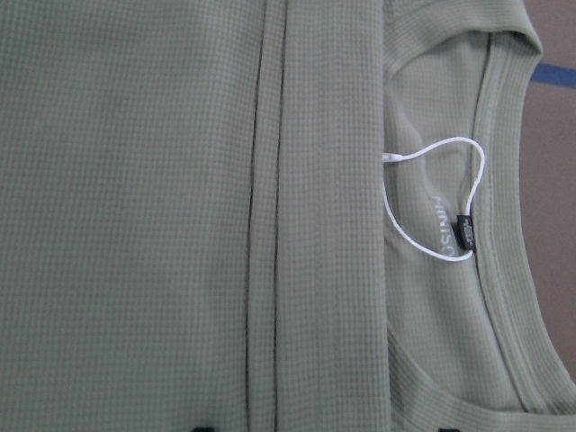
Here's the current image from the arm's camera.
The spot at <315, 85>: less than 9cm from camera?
no
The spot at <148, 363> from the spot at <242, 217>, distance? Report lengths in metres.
0.060m
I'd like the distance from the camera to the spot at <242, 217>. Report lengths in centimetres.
15.5cm
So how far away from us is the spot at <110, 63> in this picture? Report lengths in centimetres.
15.5cm
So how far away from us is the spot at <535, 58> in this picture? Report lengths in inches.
7.8in
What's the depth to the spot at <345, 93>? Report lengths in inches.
6.3in
